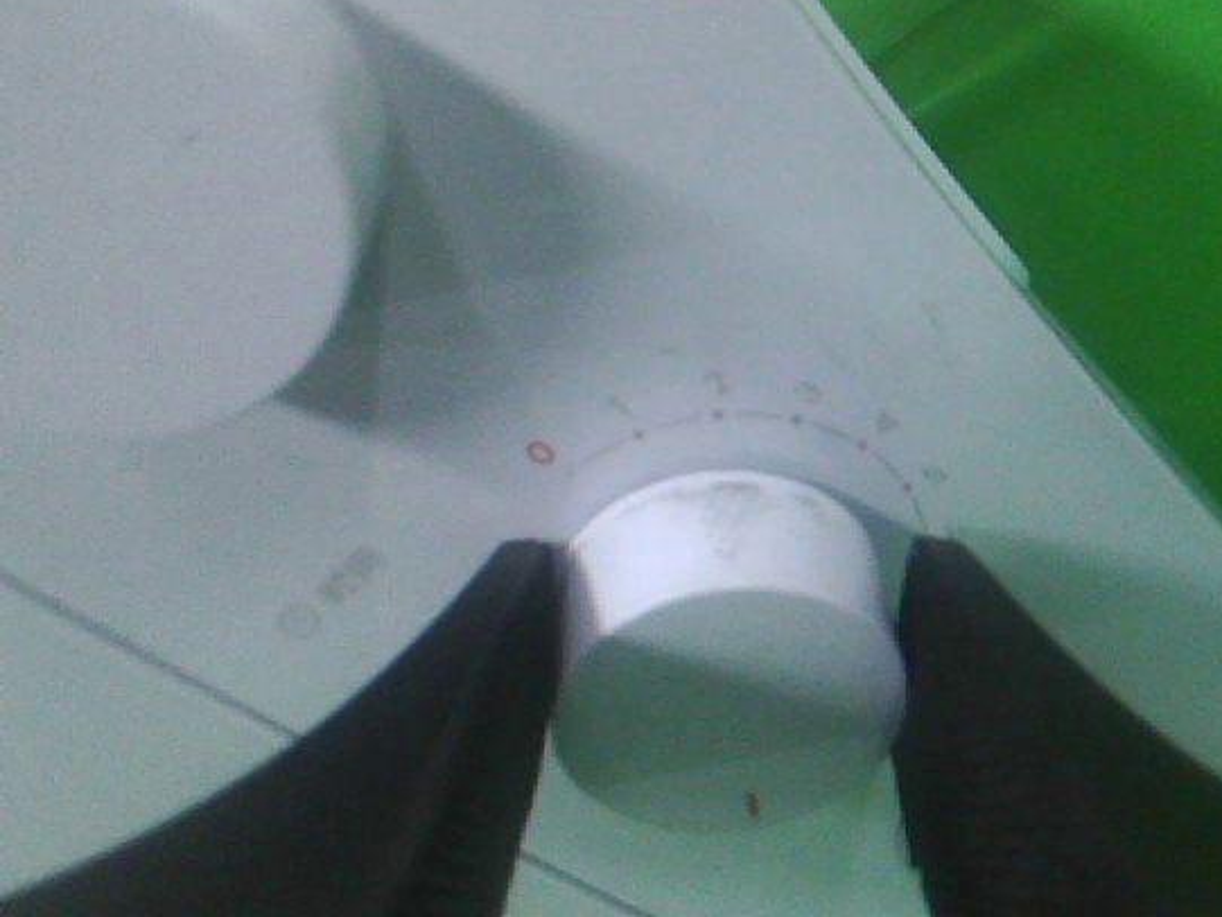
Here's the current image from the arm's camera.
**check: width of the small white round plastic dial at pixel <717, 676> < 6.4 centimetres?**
yes

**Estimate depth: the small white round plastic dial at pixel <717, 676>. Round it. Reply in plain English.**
The small white round plastic dial at pixel <717, 676> sits about 11 centimetres away.

